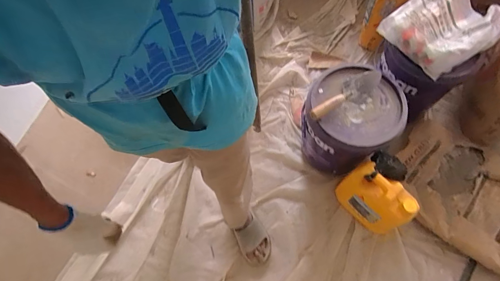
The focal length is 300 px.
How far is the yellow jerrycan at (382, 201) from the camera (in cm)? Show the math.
Edges: (350, 172), (406, 223)
True size ≈ 26.6 cm
Apparent size = √((406 - 350)² + (223 - 172)²) = 76 px
Distance = focal length · true size / apparent size = 300 · 26.6 / 76 = 105.0 cm
